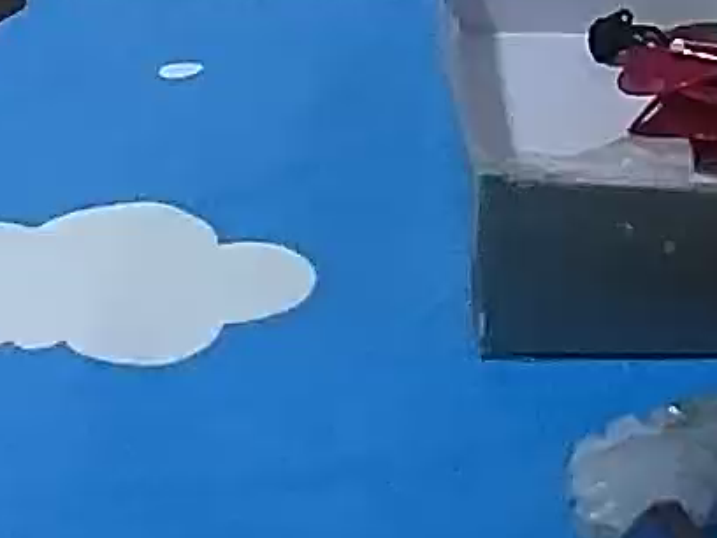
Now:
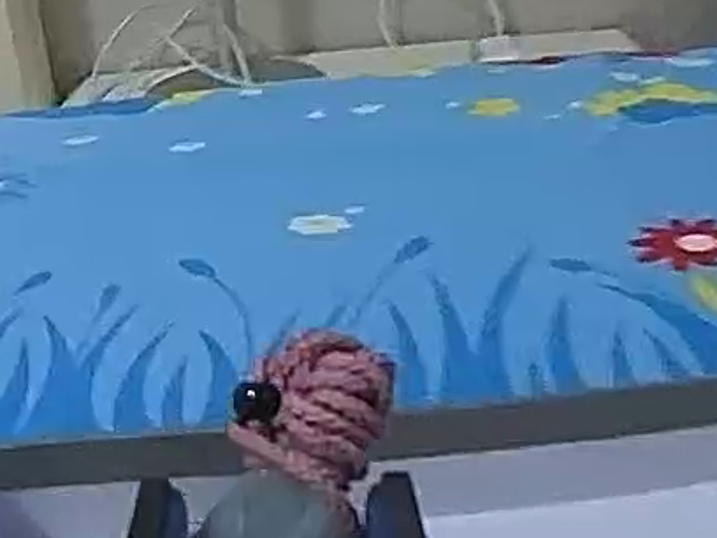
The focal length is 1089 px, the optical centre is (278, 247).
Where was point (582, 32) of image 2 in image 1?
out of view
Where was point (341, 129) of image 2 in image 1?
out of view
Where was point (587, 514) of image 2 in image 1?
out of view
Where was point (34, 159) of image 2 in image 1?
out of view
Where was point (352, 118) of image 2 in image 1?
out of view
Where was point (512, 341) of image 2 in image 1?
out of view
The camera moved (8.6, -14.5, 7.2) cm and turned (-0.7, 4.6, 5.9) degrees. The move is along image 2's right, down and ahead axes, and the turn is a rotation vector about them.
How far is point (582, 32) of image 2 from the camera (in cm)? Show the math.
In image 1: out of view, so can't triangulate
Depth ≈ 95.9 cm
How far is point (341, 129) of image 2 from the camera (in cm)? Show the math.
In image 1: out of view, so can't triangulate
Depth ≈ 44.1 cm
